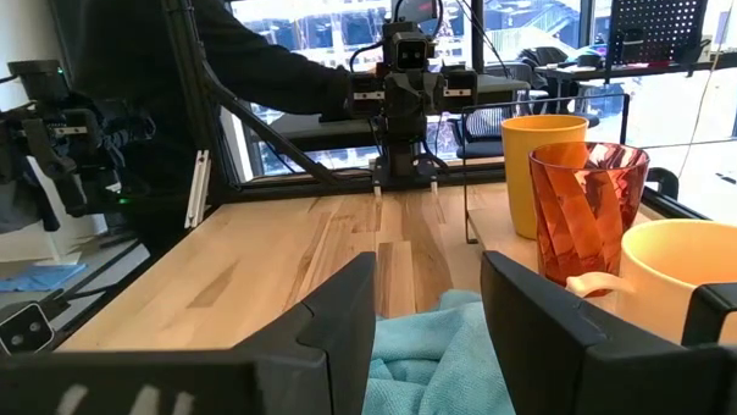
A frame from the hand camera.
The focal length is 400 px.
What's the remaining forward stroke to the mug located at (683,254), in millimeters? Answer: About 113 mm
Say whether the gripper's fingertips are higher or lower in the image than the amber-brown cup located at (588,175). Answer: Lower
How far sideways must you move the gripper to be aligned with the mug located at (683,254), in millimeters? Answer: Right by 161 mm
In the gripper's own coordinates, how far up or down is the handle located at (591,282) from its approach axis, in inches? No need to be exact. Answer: Down by 2 in
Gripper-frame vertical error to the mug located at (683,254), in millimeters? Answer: Down by 57 mm
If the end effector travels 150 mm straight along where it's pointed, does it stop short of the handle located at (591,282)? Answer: No
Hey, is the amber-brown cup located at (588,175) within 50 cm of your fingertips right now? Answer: Yes
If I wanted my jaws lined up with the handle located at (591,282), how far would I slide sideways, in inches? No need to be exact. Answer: Right by 4 in
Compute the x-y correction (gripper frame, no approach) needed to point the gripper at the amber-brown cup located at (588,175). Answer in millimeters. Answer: Right by 126 mm, down by 26 mm
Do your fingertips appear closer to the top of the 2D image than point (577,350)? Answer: Yes
